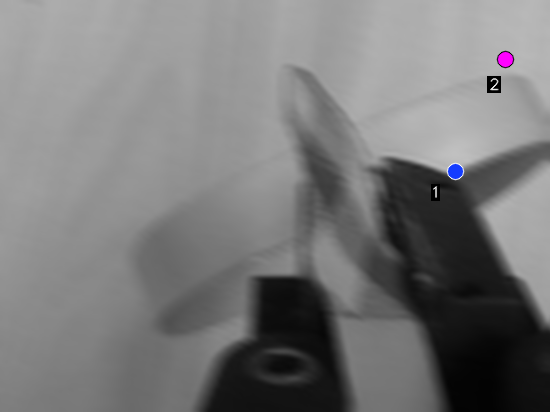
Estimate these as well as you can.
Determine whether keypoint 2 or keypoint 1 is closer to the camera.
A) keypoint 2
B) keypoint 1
B

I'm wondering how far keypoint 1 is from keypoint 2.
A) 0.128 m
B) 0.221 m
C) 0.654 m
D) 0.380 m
B

